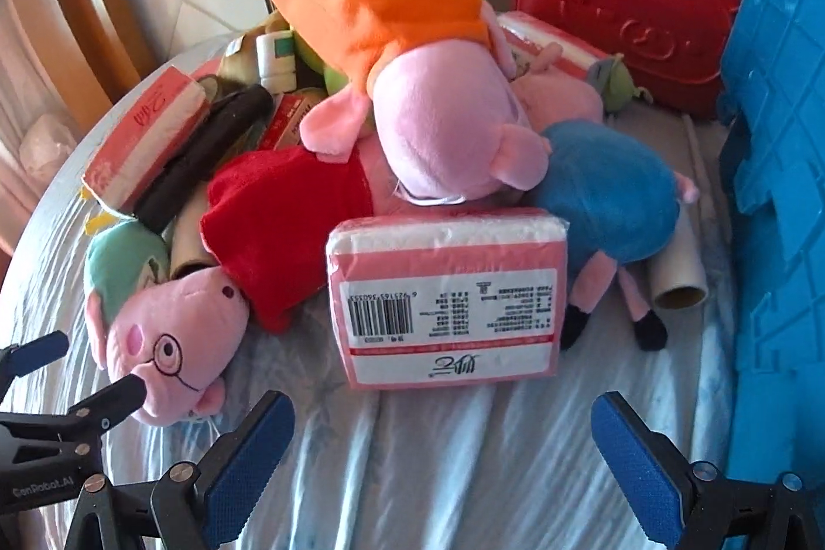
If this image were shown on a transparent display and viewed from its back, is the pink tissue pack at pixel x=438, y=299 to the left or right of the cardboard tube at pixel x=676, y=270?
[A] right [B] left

[A]

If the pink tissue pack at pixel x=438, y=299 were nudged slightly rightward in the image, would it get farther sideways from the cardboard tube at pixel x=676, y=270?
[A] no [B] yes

[A]

